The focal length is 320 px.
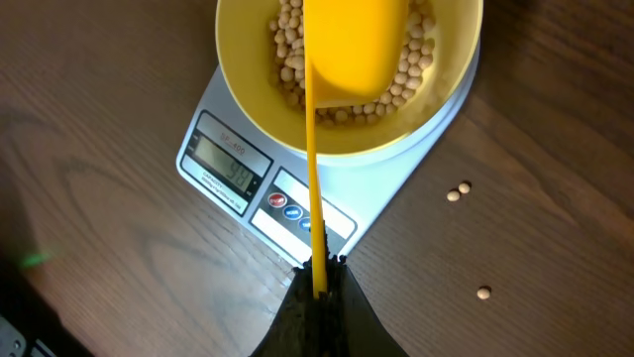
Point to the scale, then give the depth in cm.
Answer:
(396,183), 20.5 cm

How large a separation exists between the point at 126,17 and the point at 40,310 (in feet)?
1.10

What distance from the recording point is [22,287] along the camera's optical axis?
0.36 m

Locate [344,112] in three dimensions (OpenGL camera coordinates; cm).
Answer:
(1.7, 3.5, -17.8)

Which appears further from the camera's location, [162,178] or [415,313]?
[162,178]

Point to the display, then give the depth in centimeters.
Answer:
[226, 164], 24.1 centimeters

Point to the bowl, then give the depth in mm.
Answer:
(249, 99), 165 mm

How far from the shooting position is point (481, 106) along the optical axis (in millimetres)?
203

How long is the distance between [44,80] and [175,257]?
0.21 metres

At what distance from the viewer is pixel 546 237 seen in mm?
204

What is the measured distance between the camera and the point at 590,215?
0.640 feet

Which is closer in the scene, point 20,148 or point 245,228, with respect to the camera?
point 245,228

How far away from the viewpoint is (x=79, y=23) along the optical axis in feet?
0.93

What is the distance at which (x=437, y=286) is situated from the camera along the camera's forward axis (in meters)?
0.23

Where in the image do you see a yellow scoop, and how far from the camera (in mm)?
[352,45], 108 mm

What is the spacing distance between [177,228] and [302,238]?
125 mm

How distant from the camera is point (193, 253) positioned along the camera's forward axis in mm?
286

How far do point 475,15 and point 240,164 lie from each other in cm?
17.2

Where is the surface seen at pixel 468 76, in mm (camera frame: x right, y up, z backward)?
(86, 56, -179)

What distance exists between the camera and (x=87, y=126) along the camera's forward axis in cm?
29.9

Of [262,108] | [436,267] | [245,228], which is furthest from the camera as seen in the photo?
[245,228]
